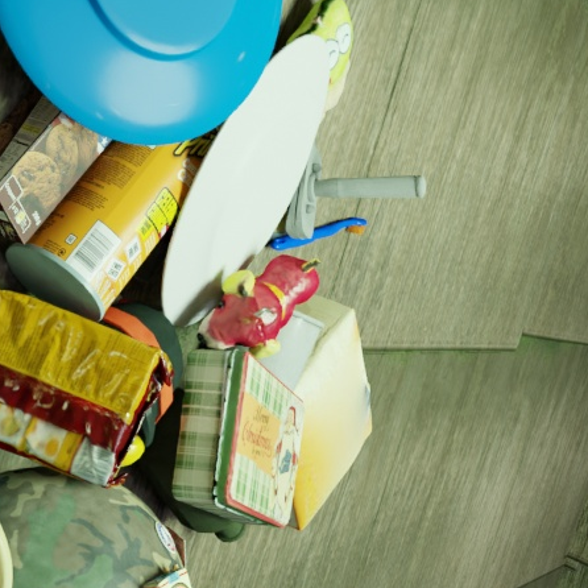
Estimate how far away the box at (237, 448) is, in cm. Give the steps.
Edges: (237, 346), (237, 521)
Actual size ≈ 13.7 cm
Size in pixels = 521 - 346 = 175 px
Focal length ≈ 1210 px
Depth = focal length * actual size / size in pixels = 1210 * 13.7 / 175 = 94.7 cm
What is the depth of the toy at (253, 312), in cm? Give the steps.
Edges: (289, 255), (224, 348)
Actual size ≈ 8.9 cm
Size in pixels = sqrt((289 - 224)^2 + (348 - 255)^2) = 113 px
Depth = focal length * actual size / size in pixels = 1210 * 8.9 / 113 = 95.3 cm
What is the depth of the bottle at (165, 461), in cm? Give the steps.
Edges: (176, 391), (244, 532)
Actual size ≈ 13.5 cm
Size in pixels = sqrt((244 - 176)^2 + (532 - 391)^2) = 157 px
Depth = focal length * actual size / size in pixels = 1210 * 13.5 / 157 = 104.0 cm
